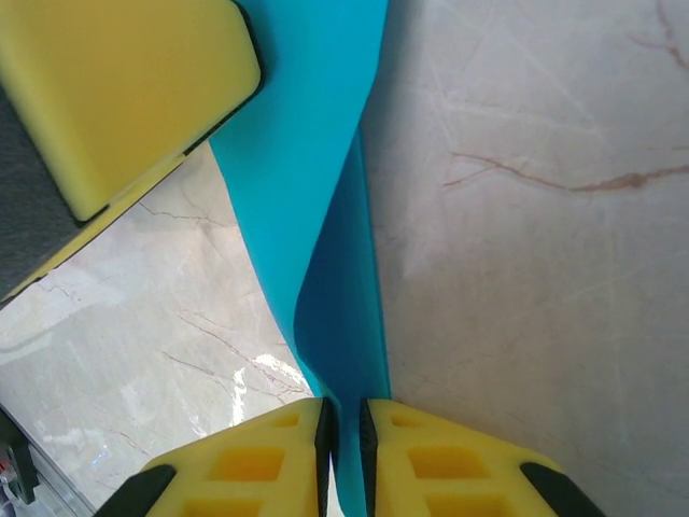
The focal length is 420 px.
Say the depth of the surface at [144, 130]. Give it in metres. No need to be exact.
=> 0.06 metres
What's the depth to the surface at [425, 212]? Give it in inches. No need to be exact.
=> 3 inches
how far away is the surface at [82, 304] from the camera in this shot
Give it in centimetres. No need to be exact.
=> 17 centimetres
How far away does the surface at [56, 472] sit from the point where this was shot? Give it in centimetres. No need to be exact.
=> 28 centimetres
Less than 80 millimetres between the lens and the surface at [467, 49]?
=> Yep
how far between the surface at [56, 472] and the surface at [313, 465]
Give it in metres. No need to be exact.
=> 0.31 metres
